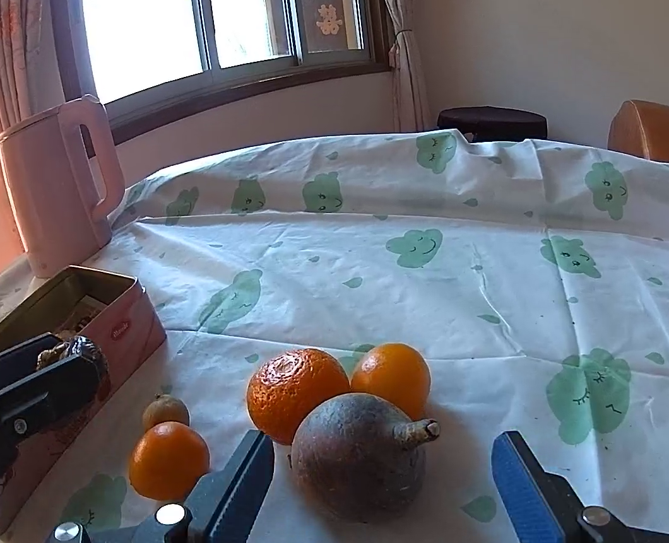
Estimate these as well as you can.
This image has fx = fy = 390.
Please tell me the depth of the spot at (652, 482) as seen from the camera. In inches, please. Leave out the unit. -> 4.1
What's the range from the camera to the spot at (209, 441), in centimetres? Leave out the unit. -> 17.3
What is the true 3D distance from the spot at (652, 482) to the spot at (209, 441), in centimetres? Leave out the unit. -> 21.1
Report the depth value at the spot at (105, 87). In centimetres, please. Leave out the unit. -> 106.2
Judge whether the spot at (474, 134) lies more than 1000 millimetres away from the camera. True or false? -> True
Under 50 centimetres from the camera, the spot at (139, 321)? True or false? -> True
